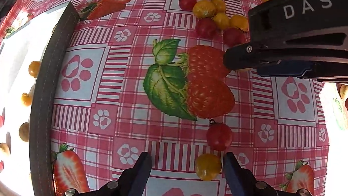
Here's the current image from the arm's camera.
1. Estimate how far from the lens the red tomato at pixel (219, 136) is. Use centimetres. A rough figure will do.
roughly 12 centimetres
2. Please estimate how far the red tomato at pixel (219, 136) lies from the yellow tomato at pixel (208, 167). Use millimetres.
roughly 25 millimetres
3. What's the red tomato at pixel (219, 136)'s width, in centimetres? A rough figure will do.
roughly 2 centimetres
